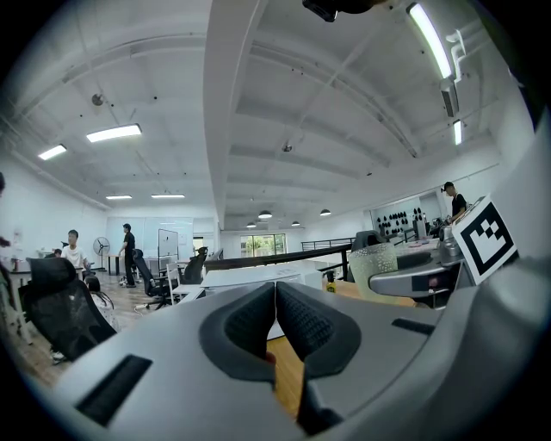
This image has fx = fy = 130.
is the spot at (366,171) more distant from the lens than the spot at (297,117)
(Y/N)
Y.
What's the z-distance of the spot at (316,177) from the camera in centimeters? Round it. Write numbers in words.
Six hundred sixty-six centimetres.
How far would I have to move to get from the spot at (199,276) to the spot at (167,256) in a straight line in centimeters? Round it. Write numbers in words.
Three hundred ninety-seven centimetres.
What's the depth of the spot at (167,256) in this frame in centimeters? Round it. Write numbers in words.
Five hundred thirty-five centimetres.
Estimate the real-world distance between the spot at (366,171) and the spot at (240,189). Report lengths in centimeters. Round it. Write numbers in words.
Seven hundred twenty-nine centimetres.
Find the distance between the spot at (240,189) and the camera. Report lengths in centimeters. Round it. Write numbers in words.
Seven hundred five centimetres.
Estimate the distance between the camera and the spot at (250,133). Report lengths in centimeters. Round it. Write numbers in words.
Three hundred seventy-three centimetres.
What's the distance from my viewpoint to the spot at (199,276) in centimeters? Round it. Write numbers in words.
Three hundred twenty-one centimetres.
